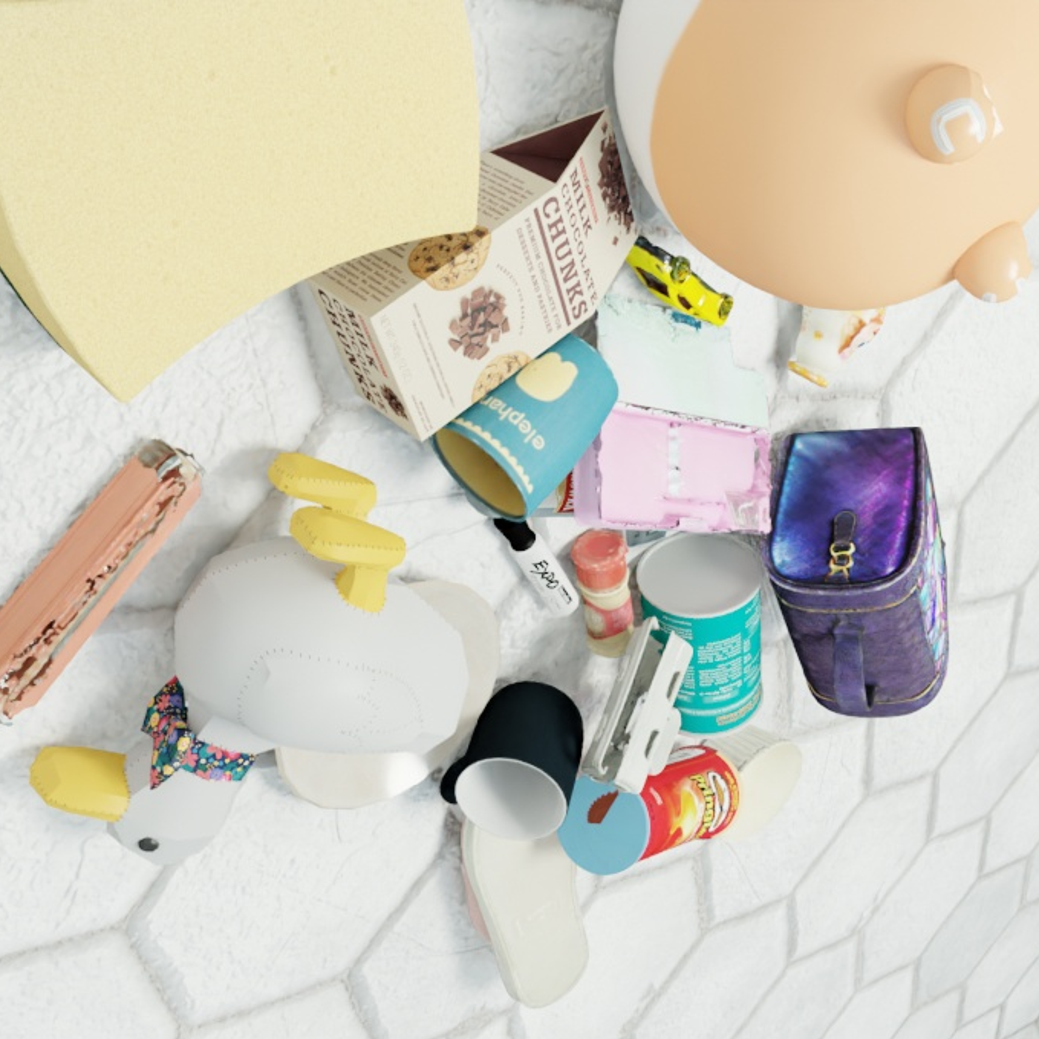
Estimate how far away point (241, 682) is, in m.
0.776
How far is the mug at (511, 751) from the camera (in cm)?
107.2
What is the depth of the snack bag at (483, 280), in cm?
84.1
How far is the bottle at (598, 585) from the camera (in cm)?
109.3
